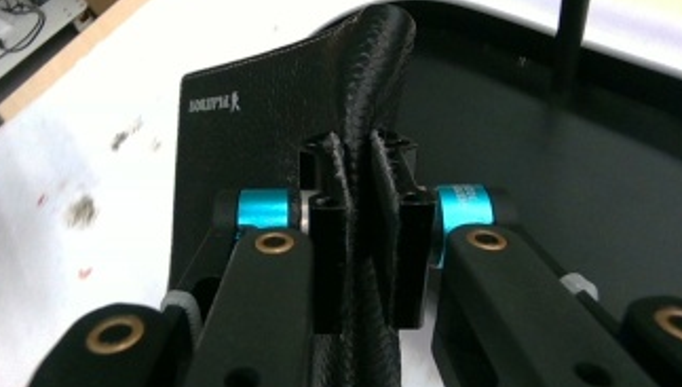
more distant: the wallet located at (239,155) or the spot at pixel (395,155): The wallet located at (239,155).
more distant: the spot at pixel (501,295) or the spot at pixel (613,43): The spot at pixel (613,43).
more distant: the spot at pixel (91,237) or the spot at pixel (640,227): The spot at pixel (91,237).
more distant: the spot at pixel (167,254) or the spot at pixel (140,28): The spot at pixel (140,28).
